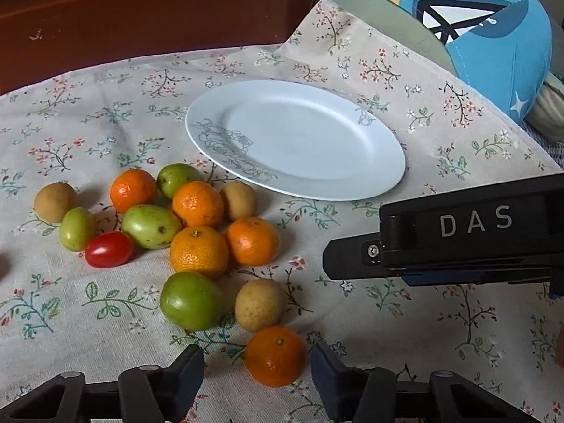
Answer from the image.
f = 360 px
What does the green fruit seen at (191, 298) measure across? Tell me briefly. Around 3.3 cm across.
Quick one: the green fruit seen at (191, 298) or the floral cloth seen at (46, 124), which is farther out from the camera? Tell me briefly. Farther: the floral cloth
